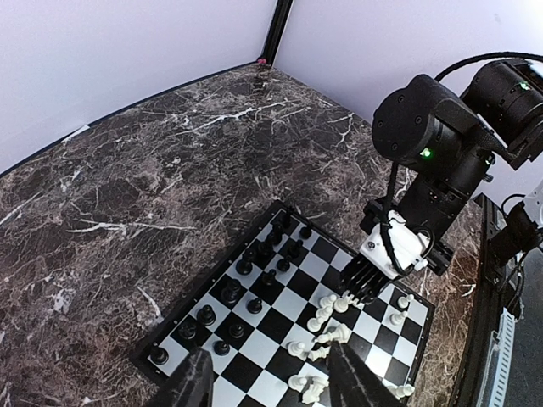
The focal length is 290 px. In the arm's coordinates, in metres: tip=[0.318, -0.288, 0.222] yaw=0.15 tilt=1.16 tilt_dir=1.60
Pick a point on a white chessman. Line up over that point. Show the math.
White chessman: at (404, 301)
Where the gripper would land: (218, 394)
Offset right in the image ≈ 0.235 m
Offset up in the image ≈ 0.108 m
Image right, in the arm's axes = (cos(yaw), sin(yaw)) = (cos(0.15), sin(0.15)) = (0.989, 0.149)
Image up, in the arm's axes = (-sin(yaw), cos(yaw)) = (-0.149, 0.989)
Move = offset right × image right + offset up × image up = 0.235 × (0.989, 0.149) + 0.108 × (-0.149, 0.989) = (0.216, 0.142) m
Target = tip + move = (0.318, -0.288) + (0.216, 0.142) = (0.534, -0.146) m
Distance to move = √(0.216² + 0.142²) = 0.258 m
Lined up before the move (within 0.02 m)? 0.258 ≥ 0.02, so no
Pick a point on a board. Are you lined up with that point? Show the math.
Board: at (255, 370)
Where the gripper would land: (218, 394)
Offset right in the image ≈ 0.036 m
Offset up in the image ≈ 0.027 m
Image right, in the arm's axes = (cos(yaw), sin(yaw)) = (cos(0.15), sin(0.15)) = (0.989, 0.149)
Image up, in the arm's axes = (-sin(yaw), cos(yaw)) = (-0.149, 0.989)
Move = offset right × image right + offset up × image up = 0.036 × (0.989, 0.149) + 0.027 × (-0.149, 0.989) = (0.032, 0.032) m
Target = tip + move = (0.318, -0.288) + (0.032, 0.032) = (0.350, -0.256) m
Distance to move = √(0.032² + 0.032²) = 0.045 m
Lined up (within 0.02 m)? 0.045 ≥ 0.02, so no
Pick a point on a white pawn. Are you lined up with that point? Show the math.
White pawn: at (396, 318)
Where the gripper would land: (218, 394)
Offset right in the image ≈ 0.216 m
Offset up in the image ≈ 0.085 m
Image right, in the arm's axes = (cos(yaw), sin(yaw)) = (cos(0.15), sin(0.15)) = (0.989, 0.149)
Image up, in the arm's axes = (-sin(yaw), cos(yaw)) = (-0.149, 0.989)
Move = offset right × image right + offset up × image up = 0.216 × (0.989, 0.149) + 0.085 × (-0.149, 0.989) = (0.201, 0.116) m
Target = tip + move = (0.318, -0.288) + (0.201, 0.116) = (0.519, -0.172) m
Distance to move = √(0.201² + 0.116²) = 0.232 m
Lined up (within 0.02 m)? 0.232 ≥ 0.02, so no
